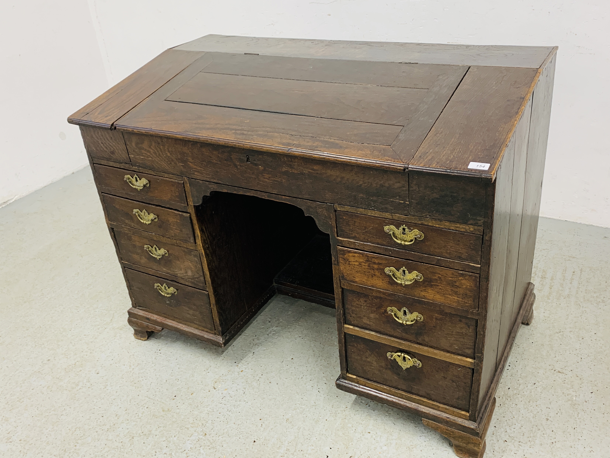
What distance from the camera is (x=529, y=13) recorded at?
234cm

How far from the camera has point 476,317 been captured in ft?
4.58

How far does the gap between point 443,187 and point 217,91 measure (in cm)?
84

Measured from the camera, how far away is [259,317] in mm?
2258

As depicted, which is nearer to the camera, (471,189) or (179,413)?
(471,189)

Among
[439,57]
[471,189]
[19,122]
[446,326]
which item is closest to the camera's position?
[471,189]

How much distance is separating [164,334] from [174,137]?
953 mm

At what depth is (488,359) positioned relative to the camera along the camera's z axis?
154 cm

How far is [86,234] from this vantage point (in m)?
2.94

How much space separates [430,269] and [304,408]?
73 centimetres

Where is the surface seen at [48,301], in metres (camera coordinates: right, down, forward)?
(-1.11, 0.31, 2.45)

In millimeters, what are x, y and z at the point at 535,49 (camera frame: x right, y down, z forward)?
(748, -580, 1738)

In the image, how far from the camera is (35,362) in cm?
212

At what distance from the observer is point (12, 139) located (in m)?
3.28

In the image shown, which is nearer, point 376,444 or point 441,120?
point 441,120

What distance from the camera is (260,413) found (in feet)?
5.95

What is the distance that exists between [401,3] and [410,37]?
0.16 metres

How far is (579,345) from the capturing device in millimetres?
1938

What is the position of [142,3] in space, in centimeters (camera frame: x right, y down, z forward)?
(-97, -135, 332)

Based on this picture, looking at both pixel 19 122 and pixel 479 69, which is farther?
pixel 19 122

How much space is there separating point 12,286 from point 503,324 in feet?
6.98

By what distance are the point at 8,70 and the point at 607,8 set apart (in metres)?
3.10

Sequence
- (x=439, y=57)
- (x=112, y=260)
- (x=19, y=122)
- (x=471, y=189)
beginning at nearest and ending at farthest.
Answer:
(x=471, y=189) < (x=439, y=57) < (x=112, y=260) < (x=19, y=122)
